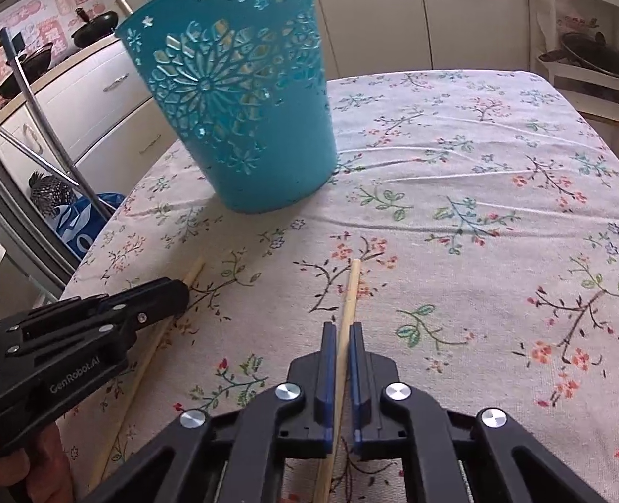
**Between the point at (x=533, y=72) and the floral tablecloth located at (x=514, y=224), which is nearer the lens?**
the floral tablecloth located at (x=514, y=224)

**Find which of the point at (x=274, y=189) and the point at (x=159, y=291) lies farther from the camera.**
the point at (x=274, y=189)

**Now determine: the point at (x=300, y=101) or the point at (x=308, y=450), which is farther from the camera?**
the point at (x=300, y=101)

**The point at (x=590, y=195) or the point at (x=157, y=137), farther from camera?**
the point at (x=157, y=137)

